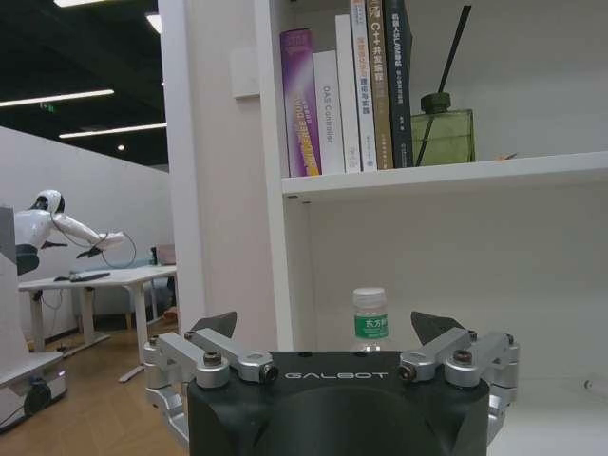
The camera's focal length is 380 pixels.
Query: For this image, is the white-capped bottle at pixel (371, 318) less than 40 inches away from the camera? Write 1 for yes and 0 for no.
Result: 1
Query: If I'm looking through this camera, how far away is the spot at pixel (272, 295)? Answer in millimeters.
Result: Approx. 697 millimeters
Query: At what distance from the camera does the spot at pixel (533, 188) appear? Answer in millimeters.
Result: Approx. 617 millimeters
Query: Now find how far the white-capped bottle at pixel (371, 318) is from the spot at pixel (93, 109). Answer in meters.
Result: Approx. 7.368 meters
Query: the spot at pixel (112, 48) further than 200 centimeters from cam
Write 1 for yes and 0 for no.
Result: 1
